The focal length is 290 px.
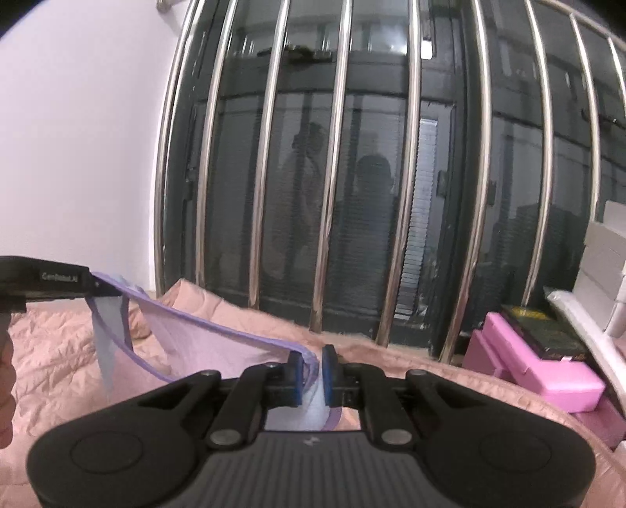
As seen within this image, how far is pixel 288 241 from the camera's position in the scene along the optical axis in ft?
1.998

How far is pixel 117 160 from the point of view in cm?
55.4

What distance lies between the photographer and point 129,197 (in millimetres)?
626

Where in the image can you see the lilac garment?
[204,343]

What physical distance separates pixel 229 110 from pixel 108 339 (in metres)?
0.589

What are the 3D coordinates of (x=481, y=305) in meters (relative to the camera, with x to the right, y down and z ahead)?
(0.326, 0.043, 0.499)

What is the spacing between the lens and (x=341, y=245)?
590 millimetres

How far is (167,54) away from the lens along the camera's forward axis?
559 mm

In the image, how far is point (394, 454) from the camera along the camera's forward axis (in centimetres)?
4.9

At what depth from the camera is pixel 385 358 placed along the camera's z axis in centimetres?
35.2

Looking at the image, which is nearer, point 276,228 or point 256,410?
point 256,410

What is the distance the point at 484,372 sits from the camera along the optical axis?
1.231ft

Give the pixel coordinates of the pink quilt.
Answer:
[58, 351]

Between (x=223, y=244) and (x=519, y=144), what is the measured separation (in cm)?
67.9

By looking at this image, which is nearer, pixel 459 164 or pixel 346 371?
pixel 346 371

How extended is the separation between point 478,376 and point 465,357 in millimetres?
220

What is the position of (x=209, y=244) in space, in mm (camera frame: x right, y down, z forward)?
(-219, -82, 584)

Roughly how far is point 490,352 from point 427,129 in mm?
436

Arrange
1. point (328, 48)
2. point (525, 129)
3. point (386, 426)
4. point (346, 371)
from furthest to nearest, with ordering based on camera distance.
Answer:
1. point (328, 48)
2. point (525, 129)
3. point (346, 371)
4. point (386, 426)

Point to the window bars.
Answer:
(332, 176)
